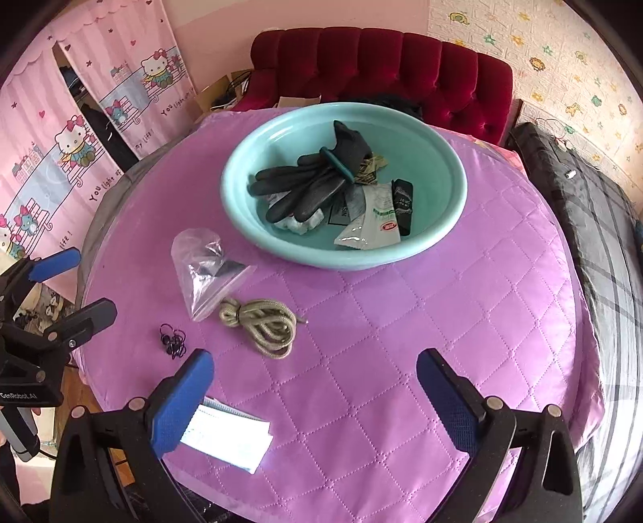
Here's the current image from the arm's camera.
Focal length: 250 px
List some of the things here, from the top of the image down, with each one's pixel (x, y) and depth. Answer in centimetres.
1. turquoise plastic basin: [415, 153]; 27.9 cm
2. black glove: [317, 178]; 26.3 cm
3. white plastic packet: [289, 223]; 29.0 cm
4. white plastic packet: [377, 227]; 26.7 cm
5. clear plastic bag: [205, 276]; 26.3 cm
6. coiled beige rope: [271, 325]; 24.3 cm
7. white folded paper: [218, 430]; 19.5 cm

